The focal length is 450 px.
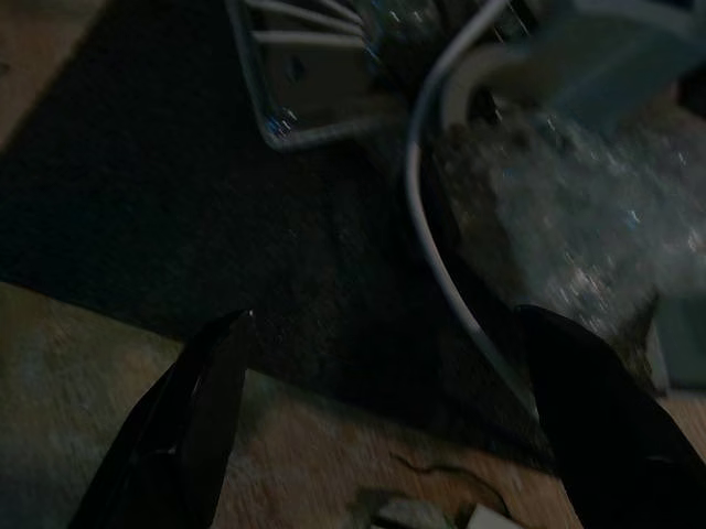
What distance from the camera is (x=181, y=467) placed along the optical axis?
0.07 metres

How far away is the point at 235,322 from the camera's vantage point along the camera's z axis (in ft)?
0.33

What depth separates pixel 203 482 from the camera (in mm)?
78

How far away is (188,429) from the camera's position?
0.07 metres

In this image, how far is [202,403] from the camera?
0.08 meters

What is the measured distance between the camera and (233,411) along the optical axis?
96mm

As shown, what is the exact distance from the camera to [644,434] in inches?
2.72

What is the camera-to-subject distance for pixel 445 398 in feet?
0.50

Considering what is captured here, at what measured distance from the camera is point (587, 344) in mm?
87
